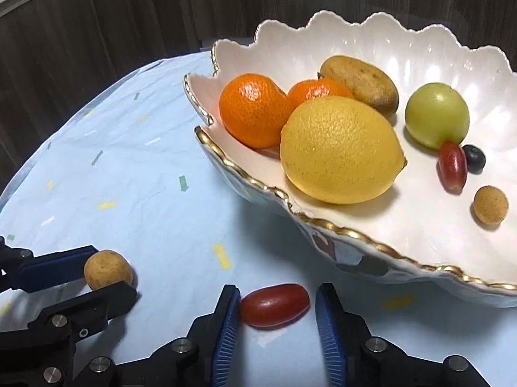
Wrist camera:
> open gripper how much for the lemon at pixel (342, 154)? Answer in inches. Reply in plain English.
The estimated width of the lemon at pixel (342, 154) is 2.3in.
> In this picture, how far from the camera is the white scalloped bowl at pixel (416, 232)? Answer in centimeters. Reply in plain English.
The distance between the lens and the white scalloped bowl at pixel (416, 232) is 13.5cm.
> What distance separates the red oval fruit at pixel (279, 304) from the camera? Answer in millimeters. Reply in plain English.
Relative to the camera, the red oval fruit at pixel (279, 304) sits at a depth of 113mm.
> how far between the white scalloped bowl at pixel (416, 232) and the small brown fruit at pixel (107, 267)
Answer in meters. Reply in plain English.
As the crow flies, the white scalloped bowl at pixel (416, 232) to the small brown fruit at pixel (107, 267) is 0.160m.
